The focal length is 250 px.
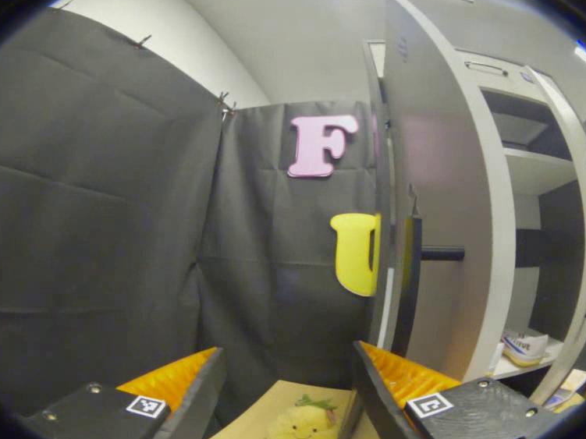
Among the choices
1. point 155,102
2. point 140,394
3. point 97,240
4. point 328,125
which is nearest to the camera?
point 140,394

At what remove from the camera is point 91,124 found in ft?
1.807

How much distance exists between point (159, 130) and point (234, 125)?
0.418 meters

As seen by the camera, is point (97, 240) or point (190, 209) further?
point (190, 209)

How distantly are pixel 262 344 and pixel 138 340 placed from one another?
50.4 centimetres

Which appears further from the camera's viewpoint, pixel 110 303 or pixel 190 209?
pixel 190 209

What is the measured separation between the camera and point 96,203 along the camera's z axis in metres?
0.603

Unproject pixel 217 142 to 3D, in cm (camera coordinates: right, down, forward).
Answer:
(-37.2, -43.5, 113.9)

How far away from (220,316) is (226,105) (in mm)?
1212

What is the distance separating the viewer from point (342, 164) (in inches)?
39.43

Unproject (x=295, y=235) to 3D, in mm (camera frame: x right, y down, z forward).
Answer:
(9, 70, 977)

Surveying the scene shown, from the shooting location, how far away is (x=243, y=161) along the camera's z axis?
3.585 ft

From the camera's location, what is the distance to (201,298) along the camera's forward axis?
987 millimetres

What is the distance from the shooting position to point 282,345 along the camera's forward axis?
90.0cm

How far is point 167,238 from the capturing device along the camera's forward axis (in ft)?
2.816

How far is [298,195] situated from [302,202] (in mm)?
38

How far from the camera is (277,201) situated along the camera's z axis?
1.021m
